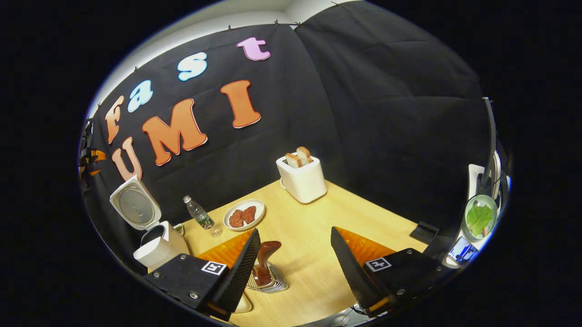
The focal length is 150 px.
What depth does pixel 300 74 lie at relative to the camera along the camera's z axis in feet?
2.488

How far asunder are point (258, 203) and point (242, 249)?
21.85 inches

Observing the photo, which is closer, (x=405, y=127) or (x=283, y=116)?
(x=405, y=127)

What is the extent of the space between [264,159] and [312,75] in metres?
0.723

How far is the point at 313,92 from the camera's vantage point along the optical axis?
32.76 inches

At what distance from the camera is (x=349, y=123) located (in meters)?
0.802

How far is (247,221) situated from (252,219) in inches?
0.95

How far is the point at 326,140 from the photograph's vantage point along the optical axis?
965 millimetres

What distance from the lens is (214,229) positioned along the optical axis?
0.476m

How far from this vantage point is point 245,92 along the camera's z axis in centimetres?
68.2

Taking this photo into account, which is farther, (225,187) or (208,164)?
(225,187)

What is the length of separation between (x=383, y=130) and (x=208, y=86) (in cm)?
99.3

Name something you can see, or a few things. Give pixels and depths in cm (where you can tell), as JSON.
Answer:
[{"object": "rice cooker", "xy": [157, 247]}, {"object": "ribbed chopstick holder", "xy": [275, 284]}, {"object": "brown wooden spoon", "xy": [264, 261]}, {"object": "water bottle", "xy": [198, 213]}, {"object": "white toaster", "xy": [301, 178], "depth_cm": 49.0}, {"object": "wooden table", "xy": [313, 268], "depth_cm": 27.5}]

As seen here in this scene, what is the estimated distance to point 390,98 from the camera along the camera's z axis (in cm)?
51.0

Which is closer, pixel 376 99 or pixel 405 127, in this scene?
pixel 405 127

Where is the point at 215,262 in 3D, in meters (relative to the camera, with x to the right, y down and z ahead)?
(-0.053, 0.076, 0.069)

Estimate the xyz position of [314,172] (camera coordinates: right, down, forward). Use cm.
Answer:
(7.8, 2.1, 50.2)

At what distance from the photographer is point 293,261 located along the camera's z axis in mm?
312
